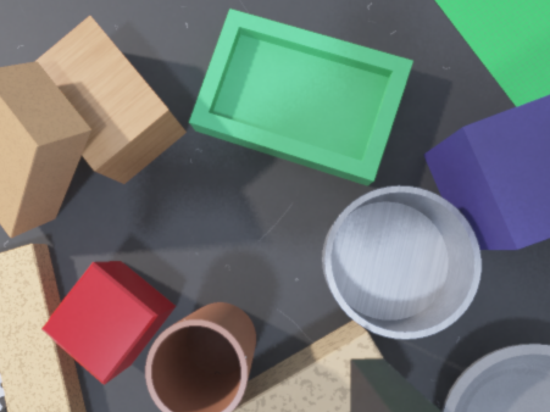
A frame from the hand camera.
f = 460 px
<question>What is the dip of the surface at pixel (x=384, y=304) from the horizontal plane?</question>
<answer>0°.</answer>
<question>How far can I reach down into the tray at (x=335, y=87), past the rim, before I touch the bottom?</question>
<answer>0.9 centimetres.</answer>
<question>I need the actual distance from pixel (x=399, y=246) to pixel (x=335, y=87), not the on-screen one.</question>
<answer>9.1 centimetres.</answer>
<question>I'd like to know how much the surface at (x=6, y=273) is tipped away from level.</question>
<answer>0°.</answer>
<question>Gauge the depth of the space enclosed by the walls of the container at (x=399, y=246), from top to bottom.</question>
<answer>3.0 centimetres.</answer>
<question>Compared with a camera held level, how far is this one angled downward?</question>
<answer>84°.</answer>
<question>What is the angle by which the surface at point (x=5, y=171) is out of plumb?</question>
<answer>46°.</answer>
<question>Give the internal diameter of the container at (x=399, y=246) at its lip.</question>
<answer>6.4 centimetres.</answer>
